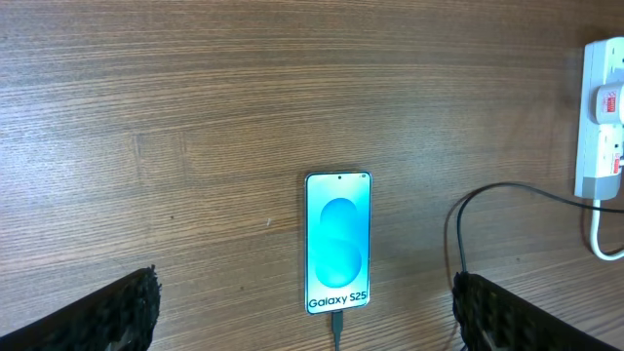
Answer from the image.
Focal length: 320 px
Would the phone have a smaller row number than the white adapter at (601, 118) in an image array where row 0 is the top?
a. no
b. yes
a
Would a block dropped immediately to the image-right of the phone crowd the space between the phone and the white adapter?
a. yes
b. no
a
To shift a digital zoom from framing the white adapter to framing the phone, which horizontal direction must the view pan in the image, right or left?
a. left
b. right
a
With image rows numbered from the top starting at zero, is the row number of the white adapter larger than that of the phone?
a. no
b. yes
a
